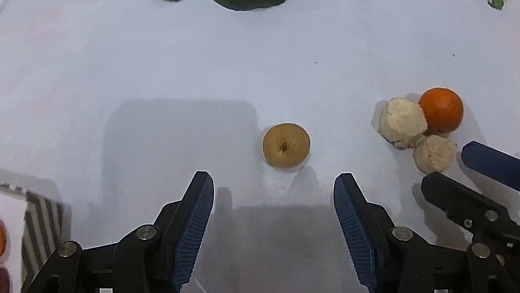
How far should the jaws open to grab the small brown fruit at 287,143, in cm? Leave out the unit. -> 2.4
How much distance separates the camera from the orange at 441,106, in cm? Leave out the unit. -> 15.2
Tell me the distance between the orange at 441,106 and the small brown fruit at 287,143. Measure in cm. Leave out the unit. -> 10.0
